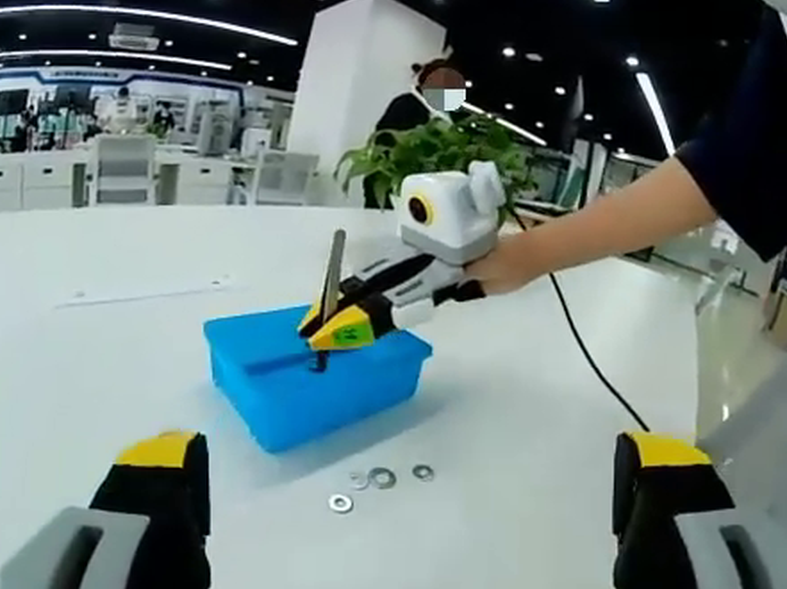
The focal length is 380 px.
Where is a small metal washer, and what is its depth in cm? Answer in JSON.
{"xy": [384, 477], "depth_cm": 23.3}
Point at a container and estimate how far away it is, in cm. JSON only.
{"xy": [288, 402], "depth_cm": 22.2}
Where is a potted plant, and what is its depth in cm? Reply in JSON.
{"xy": [434, 147], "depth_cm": 73.5}
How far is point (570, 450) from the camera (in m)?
0.287
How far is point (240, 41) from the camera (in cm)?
446.1
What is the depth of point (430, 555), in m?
0.173
